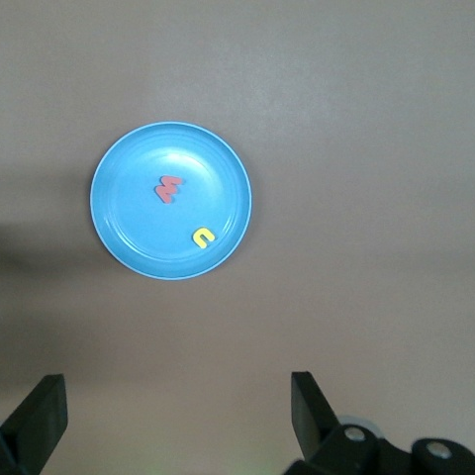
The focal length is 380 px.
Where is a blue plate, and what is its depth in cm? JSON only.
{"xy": [171, 200], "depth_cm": 48.9}
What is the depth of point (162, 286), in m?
0.527
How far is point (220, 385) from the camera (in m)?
0.577
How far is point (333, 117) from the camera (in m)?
0.484
